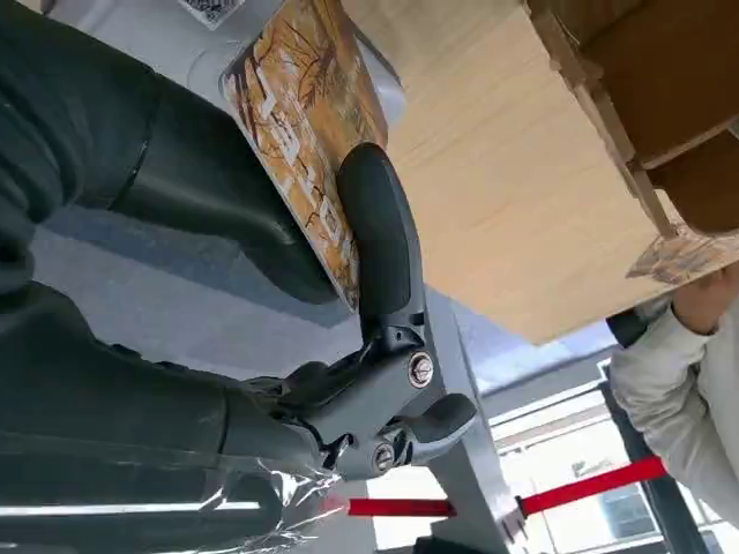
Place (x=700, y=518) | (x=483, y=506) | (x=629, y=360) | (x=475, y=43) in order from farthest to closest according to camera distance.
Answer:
(x=700, y=518)
(x=483, y=506)
(x=629, y=360)
(x=475, y=43)

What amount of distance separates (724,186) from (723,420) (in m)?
0.86

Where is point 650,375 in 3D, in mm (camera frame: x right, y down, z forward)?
(481, 169, 834)

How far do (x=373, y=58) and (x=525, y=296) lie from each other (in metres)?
0.34

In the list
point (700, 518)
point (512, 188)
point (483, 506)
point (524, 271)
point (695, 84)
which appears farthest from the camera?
point (700, 518)

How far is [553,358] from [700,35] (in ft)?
11.12

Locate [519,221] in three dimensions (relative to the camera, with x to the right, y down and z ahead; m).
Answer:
(0.111, -0.042, 0.369)

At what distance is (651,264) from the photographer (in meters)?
0.48

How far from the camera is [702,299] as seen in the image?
0.72 meters

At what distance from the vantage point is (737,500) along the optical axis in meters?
0.79

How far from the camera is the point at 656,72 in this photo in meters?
0.14

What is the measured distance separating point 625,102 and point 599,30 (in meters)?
0.03

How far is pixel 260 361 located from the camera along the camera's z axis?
237.3 cm

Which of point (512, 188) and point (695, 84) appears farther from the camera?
point (512, 188)

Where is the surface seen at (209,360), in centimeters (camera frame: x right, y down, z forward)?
(-71.2, 37.4, 224.7)

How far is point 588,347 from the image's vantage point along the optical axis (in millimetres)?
3227

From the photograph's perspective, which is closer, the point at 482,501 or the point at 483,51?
the point at 483,51

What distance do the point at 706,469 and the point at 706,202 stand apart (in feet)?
2.94

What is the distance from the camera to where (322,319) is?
2.12 meters

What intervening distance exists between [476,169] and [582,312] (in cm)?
31.9

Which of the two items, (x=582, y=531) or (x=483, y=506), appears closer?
(x=483, y=506)

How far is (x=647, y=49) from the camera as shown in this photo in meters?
0.14

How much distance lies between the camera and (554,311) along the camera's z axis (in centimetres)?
53.7
